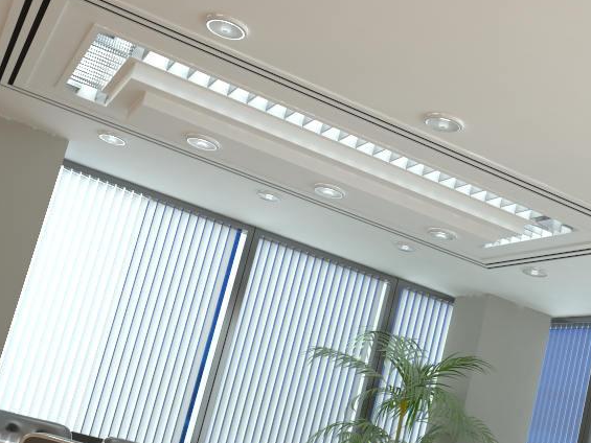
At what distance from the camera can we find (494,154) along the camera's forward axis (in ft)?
18.0

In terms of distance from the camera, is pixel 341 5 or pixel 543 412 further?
pixel 543 412

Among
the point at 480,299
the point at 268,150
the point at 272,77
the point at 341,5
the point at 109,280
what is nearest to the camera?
the point at 341,5

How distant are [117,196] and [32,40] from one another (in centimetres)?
295

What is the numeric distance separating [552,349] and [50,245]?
5.09 metres

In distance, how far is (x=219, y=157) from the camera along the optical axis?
6.32m

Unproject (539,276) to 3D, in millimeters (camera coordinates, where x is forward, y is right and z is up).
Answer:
(7801, 2076, -469)

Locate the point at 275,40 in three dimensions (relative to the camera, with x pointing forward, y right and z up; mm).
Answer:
(4778, -99, 919)

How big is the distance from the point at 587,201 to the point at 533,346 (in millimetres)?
3617

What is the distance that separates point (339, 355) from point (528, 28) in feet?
18.2

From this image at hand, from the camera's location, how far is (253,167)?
6.35 meters

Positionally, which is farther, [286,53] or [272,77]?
[272,77]

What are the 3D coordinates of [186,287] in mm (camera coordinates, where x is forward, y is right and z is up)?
(8629, -1016, -625)

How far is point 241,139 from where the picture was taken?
5909 mm

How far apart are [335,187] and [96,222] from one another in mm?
2901

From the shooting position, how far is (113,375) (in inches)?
323

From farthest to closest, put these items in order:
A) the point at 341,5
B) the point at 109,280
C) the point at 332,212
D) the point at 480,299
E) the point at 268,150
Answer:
the point at 480,299 > the point at 109,280 > the point at 332,212 > the point at 268,150 > the point at 341,5

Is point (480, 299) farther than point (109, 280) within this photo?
Yes

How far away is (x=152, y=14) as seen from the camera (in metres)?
4.87

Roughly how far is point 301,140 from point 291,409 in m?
3.73

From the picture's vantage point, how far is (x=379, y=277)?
9.29 meters

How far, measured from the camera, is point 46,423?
21.3ft

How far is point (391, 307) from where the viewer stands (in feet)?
30.5
